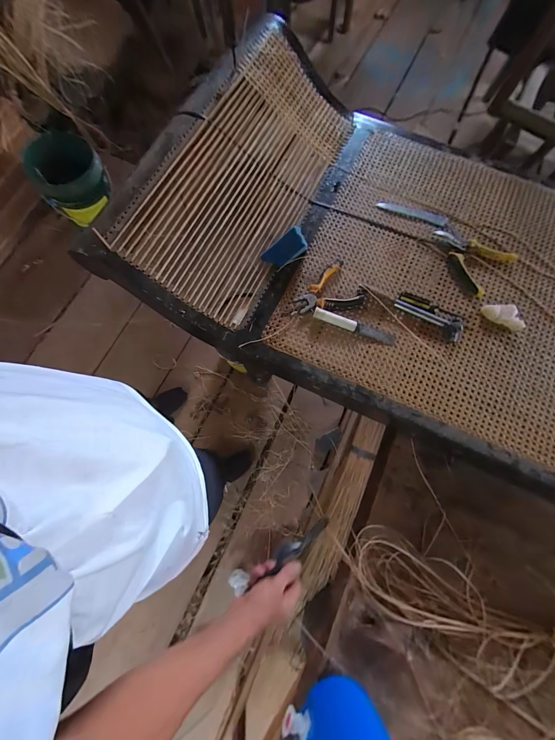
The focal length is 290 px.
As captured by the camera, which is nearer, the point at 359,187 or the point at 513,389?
the point at 513,389

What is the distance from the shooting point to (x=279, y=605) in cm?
45.1

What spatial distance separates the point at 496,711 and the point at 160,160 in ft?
4.139

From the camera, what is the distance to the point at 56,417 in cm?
26.5

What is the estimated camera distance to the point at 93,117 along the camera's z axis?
1.591m

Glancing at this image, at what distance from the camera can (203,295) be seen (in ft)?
2.071

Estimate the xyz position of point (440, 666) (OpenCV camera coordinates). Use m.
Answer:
(0.318, 0.578, 0.562)

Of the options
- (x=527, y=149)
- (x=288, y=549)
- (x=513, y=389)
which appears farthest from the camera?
(x=527, y=149)

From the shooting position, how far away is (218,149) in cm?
63.2

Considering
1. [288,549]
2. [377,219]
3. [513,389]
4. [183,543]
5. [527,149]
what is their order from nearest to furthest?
[183,543], [288,549], [513,389], [377,219], [527,149]

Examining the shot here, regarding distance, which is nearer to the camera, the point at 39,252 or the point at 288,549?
the point at 288,549

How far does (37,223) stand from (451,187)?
190.2 cm

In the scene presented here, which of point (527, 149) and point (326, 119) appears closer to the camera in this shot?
point (326, 119)

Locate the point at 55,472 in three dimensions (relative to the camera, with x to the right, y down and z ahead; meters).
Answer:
(-0.184, 0.085, 0.240)

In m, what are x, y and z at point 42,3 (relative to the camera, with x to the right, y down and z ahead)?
(-1.030, -1.607, 1.267)

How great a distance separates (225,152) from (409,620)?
1049mm

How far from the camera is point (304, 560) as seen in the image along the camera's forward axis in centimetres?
111.6

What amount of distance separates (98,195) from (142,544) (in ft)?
5.253

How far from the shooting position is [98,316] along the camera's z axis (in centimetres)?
138.4

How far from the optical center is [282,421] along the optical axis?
131.5 cm

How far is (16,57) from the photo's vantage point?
4.120 ft

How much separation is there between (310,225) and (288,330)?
0.284m

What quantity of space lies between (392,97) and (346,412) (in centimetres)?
225.3
